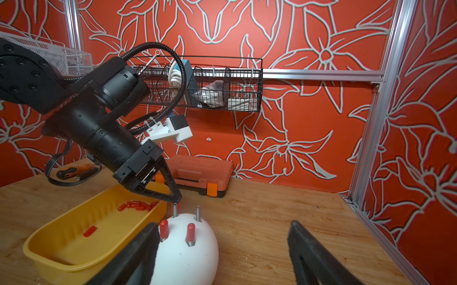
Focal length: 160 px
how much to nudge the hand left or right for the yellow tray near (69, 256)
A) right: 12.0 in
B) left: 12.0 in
B)

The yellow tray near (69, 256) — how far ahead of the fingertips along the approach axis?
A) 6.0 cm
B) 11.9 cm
B)

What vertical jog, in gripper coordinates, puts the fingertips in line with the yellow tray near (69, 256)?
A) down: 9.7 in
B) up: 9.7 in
A)

